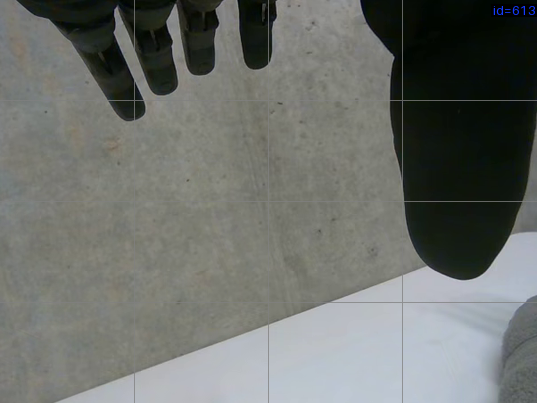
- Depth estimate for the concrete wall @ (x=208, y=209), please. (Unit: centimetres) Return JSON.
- {"result_cm": 66.6}
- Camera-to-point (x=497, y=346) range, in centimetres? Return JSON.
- {"result_cm": 48.6}
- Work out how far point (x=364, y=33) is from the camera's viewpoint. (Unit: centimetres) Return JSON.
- {"result_cm": 75.1}
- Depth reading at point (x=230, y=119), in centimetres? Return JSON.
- {"result_cm": 67.4}
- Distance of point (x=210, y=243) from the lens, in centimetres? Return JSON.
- {"result_cm": 66.9}
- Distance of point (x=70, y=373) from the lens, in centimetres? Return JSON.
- {"result_cm": 60.6}
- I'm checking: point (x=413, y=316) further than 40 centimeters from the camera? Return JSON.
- {"result": true}
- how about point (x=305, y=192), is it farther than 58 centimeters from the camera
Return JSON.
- {"result": true}
